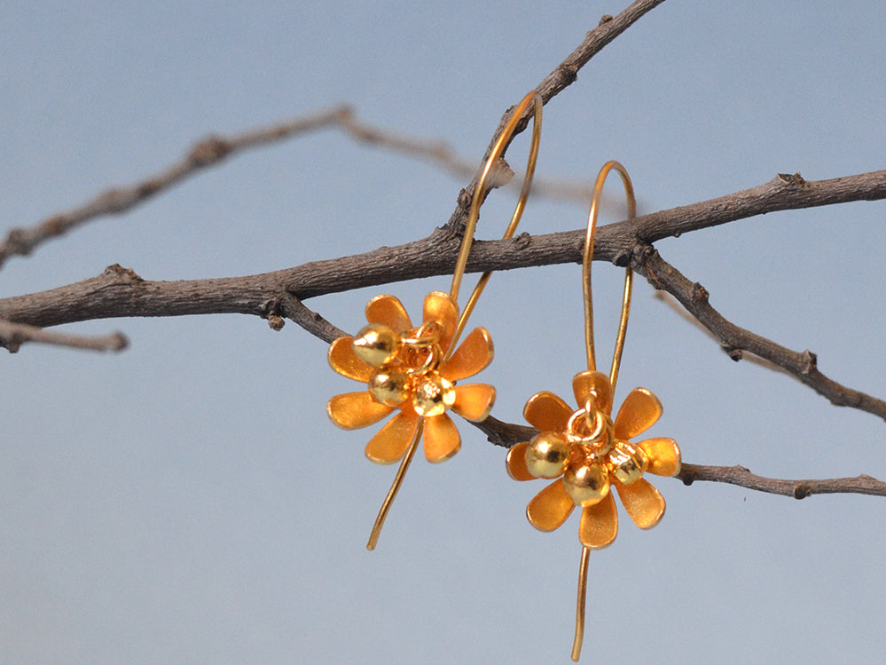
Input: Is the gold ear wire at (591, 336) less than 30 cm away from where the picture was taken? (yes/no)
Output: yes
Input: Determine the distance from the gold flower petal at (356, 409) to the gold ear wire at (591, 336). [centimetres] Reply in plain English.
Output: My estimate is 2.1 cm.
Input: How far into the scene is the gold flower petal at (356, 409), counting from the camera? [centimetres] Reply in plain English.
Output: Its depth is about 15.1 cm.
